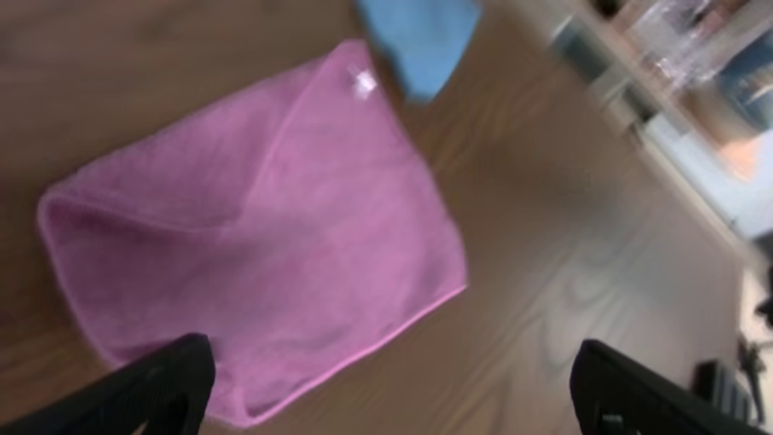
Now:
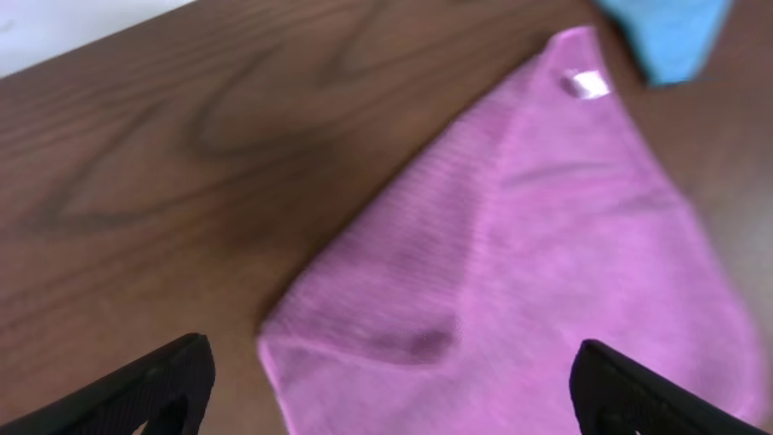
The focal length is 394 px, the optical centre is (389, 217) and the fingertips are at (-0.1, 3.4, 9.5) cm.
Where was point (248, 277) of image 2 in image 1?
[36, 156]
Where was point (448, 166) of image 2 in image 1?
[249, 109]
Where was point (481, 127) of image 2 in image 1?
[278, 89]
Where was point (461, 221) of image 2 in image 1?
[254, 149]
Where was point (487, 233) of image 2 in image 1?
[273, 160]
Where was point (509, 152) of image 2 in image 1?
[297, 111]
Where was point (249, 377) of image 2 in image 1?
[21, 241]
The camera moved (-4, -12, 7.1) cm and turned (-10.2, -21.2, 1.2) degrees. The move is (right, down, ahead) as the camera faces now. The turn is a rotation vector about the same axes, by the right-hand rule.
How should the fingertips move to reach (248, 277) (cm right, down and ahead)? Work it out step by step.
In image 1: (36, 156)
Lens distortion: small
Without the rotation = (36, 156) rotated by (10.2, 21.2, -1.2) degrees = (231, 107)
Shift in y = 107 - 277 = -170 px
Pixels from centre = 107 - 217 = -110 px
Depth = (focal length × move down - pixels from centre × move ahead) / shift = (394 × (-12) - (-110) × 7.1) / (-170) = (-4728 - (-781)) / (-170) = -3947 / (-170) = 23.2 cm
Right of the camera = (x - centre x) × depth / focal length = (248 - 389) × 23.2 / 394 = -8.3 cm
Down from the camera = (y - centre y) × depth / focal length = (277 - 217) × 23.2 / 394 = 3.5 cm
Offset = (right, down, depth) - fingertips = (-8.3, 3.5, 23.2) - (-0.1, 3.4, 9.5) = (-8.2, 0.1, 13.7) cm
Would the fingertips close on that exact spot? no
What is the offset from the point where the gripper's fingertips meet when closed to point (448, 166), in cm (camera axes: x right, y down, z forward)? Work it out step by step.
In image 1: (249, 109)
Lens distortion: small
Without the rotation = (249, 109) rotated by (10.2, 21.2, -1.2) degrees = (394, 39)
Shift in y = 39 - 166 = -127 px
Pixels from centre = 39 - 217 = -178 px
Depth = (focal length × move down - pixels from centre × move ahead) / shift = (394 × (-12) - (-178) × 7.1) / (-127) = (-4728 - (-1263.8)) / (-127) = -3464.2 / (-127) = 27.3 cm
Right of the camera = (x - centre x) × depth / focal length = (448 - 389) × 27.3 / 394 = 4.1 cm
Down from the camera = (y - centre y) × depth / focal length = (166 - 217) × 27.3 / 394 = -3.5 cm
Offset = (right, down, depth) - fingertips = (4.1, -3.5, 27.3) - (-0.1, 3.4, 9.5) = (4.2, -6.9, 17.8) cm
Would the fingertips close on that exact spot? no
